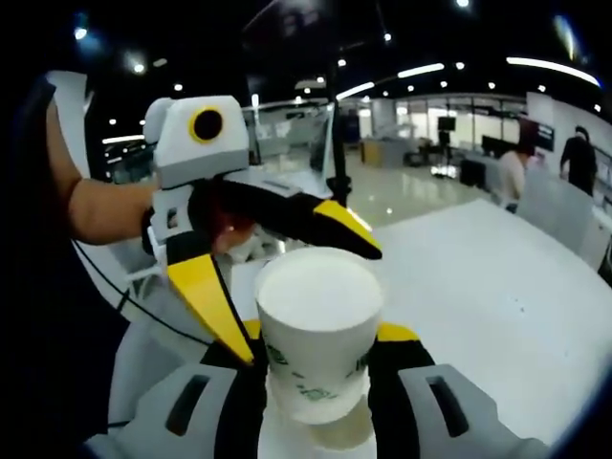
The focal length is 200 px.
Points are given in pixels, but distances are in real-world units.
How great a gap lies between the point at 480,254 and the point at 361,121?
6.335 m

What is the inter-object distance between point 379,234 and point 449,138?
14.863ft

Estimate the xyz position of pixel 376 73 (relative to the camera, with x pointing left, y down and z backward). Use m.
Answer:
(-1.585, -4.185, -3.905)

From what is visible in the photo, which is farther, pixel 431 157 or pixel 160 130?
pixel 431 157

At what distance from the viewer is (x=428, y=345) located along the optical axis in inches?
10.78

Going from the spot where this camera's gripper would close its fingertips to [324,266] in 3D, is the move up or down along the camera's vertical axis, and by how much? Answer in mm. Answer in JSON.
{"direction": "up", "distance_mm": 41}

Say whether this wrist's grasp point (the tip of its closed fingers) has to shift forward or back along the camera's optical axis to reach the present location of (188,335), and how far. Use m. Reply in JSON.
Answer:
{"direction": "forward", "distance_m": 0.133}

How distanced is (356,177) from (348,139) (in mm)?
2195

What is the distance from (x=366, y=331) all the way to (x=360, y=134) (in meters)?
6.583

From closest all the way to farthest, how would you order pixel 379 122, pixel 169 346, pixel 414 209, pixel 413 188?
pixel 169 346 < pixel 414 209 < pixel 413 188 < pixel 379 122

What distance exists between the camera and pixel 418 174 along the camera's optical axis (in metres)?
4.503

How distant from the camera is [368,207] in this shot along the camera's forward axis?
321.7 centimetres

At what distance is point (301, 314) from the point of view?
65mm

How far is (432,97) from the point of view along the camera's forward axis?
173.68 inches

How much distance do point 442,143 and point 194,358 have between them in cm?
532.1

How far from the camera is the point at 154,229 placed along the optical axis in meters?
0.090

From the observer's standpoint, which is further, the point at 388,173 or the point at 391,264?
the point at 388,173

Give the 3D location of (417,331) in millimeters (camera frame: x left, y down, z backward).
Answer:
(-186, 180, -307)

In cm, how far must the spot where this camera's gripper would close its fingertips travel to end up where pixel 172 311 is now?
28.8

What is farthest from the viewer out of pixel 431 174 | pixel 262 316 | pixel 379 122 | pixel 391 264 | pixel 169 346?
pixel 379 122

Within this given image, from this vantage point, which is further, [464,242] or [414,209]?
[414,209]

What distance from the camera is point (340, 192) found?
0.689 m

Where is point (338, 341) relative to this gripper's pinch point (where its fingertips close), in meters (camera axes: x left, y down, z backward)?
(0.004, -0.019, 0.067)

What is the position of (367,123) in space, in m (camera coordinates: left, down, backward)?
(-1.637, -3.440, -5.581)

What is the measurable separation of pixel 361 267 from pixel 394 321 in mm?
321

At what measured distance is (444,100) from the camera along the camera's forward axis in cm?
418.0

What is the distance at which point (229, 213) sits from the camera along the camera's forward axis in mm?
161
